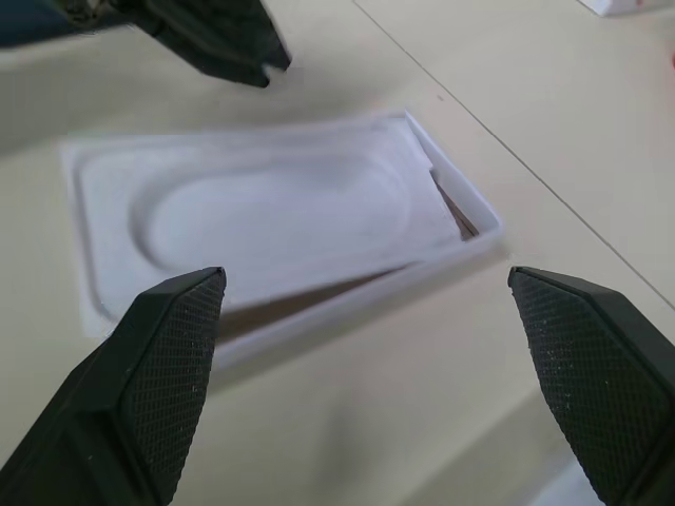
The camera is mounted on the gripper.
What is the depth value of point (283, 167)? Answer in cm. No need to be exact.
23 cm
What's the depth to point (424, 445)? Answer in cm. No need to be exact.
16 cm
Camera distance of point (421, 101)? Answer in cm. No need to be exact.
29 cm
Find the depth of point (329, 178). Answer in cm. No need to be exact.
23 cm
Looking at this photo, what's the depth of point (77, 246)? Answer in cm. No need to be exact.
19 cm
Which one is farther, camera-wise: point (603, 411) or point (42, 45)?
point (42, 45)
